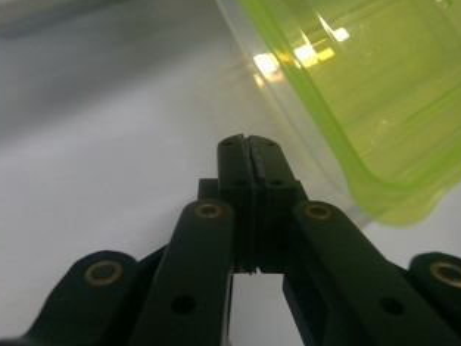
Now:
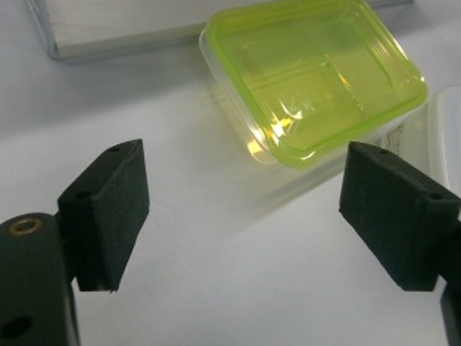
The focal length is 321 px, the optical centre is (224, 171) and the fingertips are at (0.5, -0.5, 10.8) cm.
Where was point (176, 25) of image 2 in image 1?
out of view
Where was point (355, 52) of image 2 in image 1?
out of view
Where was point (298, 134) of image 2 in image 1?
[387, 148]
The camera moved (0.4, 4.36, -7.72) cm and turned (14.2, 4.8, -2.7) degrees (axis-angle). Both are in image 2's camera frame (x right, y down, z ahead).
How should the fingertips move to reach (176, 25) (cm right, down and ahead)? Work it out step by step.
In image 1: out of view, so can't triangulate
Estimated depth ≈ 23.1 cm
Right of the camera = (x - centre x) * depth / focal length = (176 - 224) * 23.1 / 321 = -3.5 cm
Down from the camera = (y - centre y) * depth / focal length = (25 - 171) * 23.1 / 321 = -10.5 cm
Offset = (right, down, depth) - fingertips = (-3.5, -10.5, 23.1) - (0.5, -0.5, 10.8) = (-4.0, -10.0, 12.3) cm
Is that point where the fingertips would close? no
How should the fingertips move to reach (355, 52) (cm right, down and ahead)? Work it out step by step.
In image 1: out of view, so can't triangulate
Estimated depth ≈ 24.2 cm
Right of the camera = (x - centre x) * depth / focal length = (355 - 224) * 24.2 / 321 = 9.9 cm
Down from the camera = (y - centre y) * depth / focal length = (52 - 171) * 24.2 / 321 = -9.0 cm
Offset = (right, down, depth) - fingertips = (9.9, -9.0, 24.2) - (0.5, -0.5, 10.8) = (9.4, -8.5, 13.4) cm
Is that point where the fingertips would close? no
